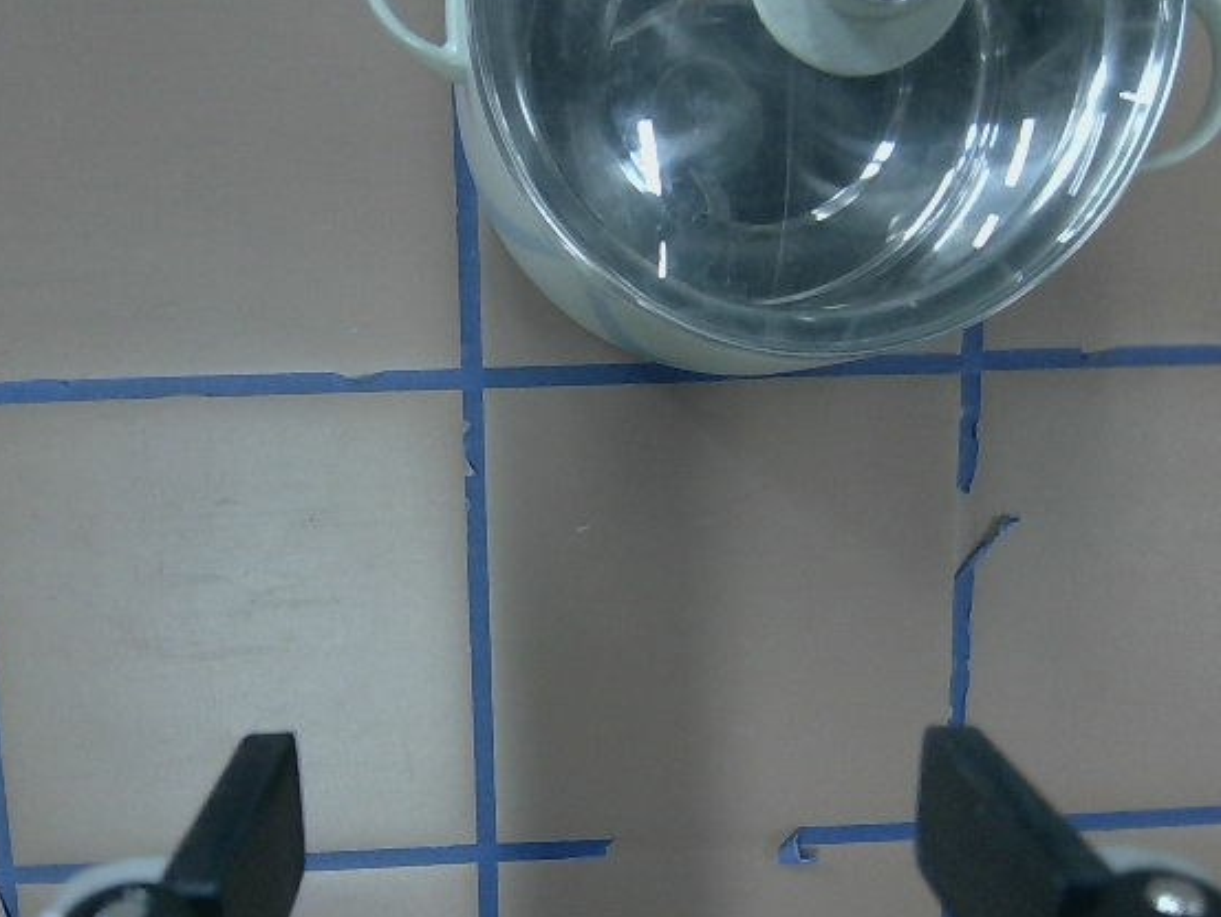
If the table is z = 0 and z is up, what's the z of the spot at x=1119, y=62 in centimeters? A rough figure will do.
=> 13cm.
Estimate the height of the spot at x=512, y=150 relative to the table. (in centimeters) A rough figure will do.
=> 13cm.
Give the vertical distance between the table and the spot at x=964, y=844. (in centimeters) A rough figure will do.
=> 37cm.
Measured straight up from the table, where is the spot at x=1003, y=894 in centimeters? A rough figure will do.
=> 38cm.
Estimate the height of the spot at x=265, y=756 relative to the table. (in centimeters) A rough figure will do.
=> 36cm.
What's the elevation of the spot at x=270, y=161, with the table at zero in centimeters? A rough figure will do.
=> 0cm.
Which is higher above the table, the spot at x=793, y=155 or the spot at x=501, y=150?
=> The spot at x=501, y=150.
